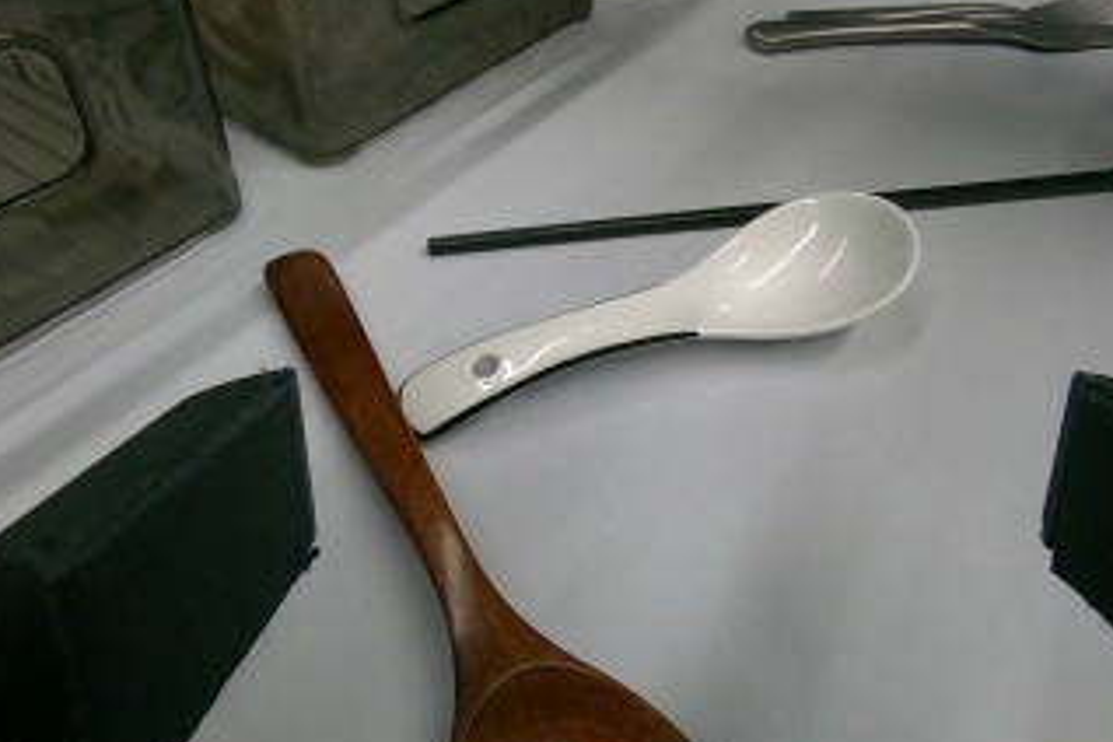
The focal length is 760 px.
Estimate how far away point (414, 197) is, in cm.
21.8
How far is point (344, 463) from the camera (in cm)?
15.7
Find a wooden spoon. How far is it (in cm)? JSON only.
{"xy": [446, 540], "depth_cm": 13.6}
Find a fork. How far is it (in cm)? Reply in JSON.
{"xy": [1065, 5], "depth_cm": 36.6}
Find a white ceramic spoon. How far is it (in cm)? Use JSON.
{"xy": [743, 278], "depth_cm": 19.5}
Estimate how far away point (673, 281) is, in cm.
18.8
